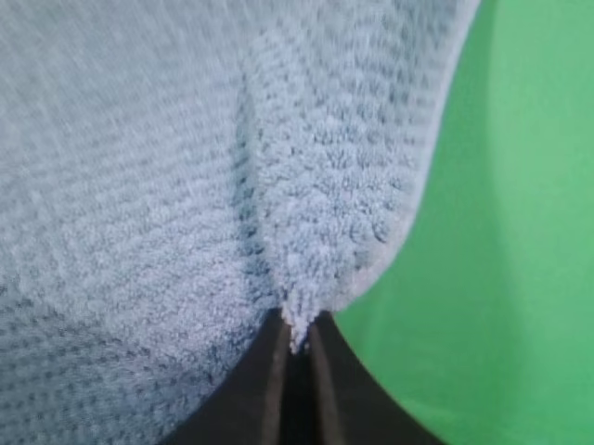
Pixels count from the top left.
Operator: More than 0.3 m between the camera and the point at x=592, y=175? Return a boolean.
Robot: False
